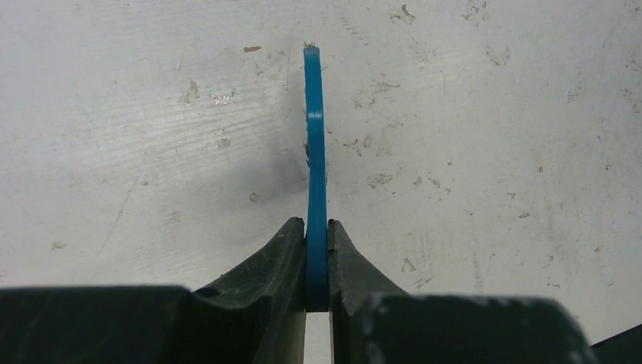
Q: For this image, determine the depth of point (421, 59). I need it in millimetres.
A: 291 millimetres
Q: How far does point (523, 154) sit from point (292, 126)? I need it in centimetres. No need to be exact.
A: 21 centimetres
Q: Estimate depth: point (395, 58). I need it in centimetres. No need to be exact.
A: 29 centimetres
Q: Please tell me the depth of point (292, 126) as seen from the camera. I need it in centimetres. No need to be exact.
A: 28 centimetres
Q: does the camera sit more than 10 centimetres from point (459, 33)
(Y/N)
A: Y
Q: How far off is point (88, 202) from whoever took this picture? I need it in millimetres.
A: 251 millimetres
